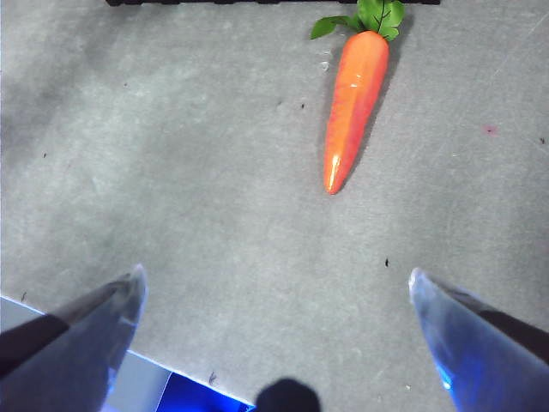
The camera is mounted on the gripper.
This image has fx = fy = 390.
Along the approach vector, what's the offset from the TCP to the carrot @ column 364, row 56, in centimeters?
22.5

Gripper needs to face the carrot @ column 364, row 56. What's the shift across and up/down, in centimeters?
right by 6.9 / up by 7.1

